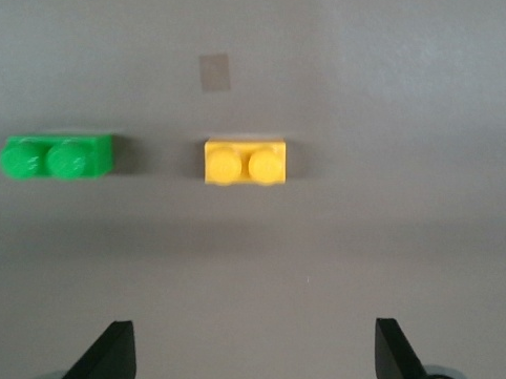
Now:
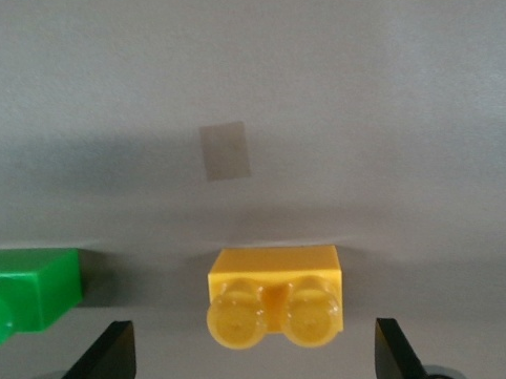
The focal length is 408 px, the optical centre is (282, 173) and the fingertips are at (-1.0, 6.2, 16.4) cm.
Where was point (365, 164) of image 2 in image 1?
[304, 87]
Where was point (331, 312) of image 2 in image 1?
[278, 164]
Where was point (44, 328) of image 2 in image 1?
[96, 175]
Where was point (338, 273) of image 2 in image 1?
[283, 146]
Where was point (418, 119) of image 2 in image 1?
[338, 59]
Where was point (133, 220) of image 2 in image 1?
[151, 116]
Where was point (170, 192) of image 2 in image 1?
[177, 98]
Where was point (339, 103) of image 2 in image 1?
[289, 46]
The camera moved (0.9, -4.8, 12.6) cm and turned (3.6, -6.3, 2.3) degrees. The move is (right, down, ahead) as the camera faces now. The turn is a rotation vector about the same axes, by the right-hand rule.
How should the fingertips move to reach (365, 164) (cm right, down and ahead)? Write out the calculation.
Match in image 1: (304, 87)
Lens distortion: small
Corrected for the turn = (304, 87) rotated by (-3.6, 6.3, -2.3) degrees = (346, 111)
Disparity in y = 111 − 164 = -53 px
Pixels from centre = 111 − 173 = -62 px
Depth = (focal length × move down − pixels from centre × move ahead) ÷ disparity = (408 × (-4.8) − (-62) × 12.6) ÷ (-53) = (-1958.4 − (-781.2)) ÷ (-53) = -1177.2 ÷ (-53) = 22.2 cm
Right of the camera = (x − centre x) × depth ÷ focal length = (365 − 282) × 22.2 ÷ 408 = 4.5 cm
Down from the camera = (y − centre y) × depth ÷ focal length = (164 − 173) × 22.2 ÷ 408 = -0.5 cm
Offset = (right, down, depth) − fingertips = (4.5, -0.5, 22.2) − (-1.0, 6.2, 16.4) = (5.5, -6.7, 5.8) cm
If I closed now, would that point be between the fingertips? no
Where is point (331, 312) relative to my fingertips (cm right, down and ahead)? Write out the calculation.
Match in image 1: (278, 164)
Lens distortion: small
Corrected for the turn = (278, 164) rotated by (-3.6, 6.3, -2.3) degrees = (323, 189)
Disparity in y = 189 − 312 = -123 px
Pixels from centre = 189 − 173 = 16 px
Depth = (focal length × move down − pixels from centre × move ahead) ÷ disparity = (408 × (-4.8) − 16 × 12.6) ÷ (-123) = (-1958.4 − 201.6) ÷ (-123) = -2160 ÷ (-123) = 17.6 cm
Right of the camera = (x − centre x) × depth ÷ focal length = (331 − 282) × 17.6 ÷ 408 = 2.1 cm
Down from the camera = (y − centre y) × depth ÷ focal length = (312 − 173) × 17.6 ÷ 408 = 6.0 cm
Offset = (right, down, depth) − fingertips = (2.1, 6.0, 17.6) − (-1.0, 6.2, 16.4) = (3.1, -0.2, 1.2) cm
If I closed now, would that point be between the fingertips? maybe
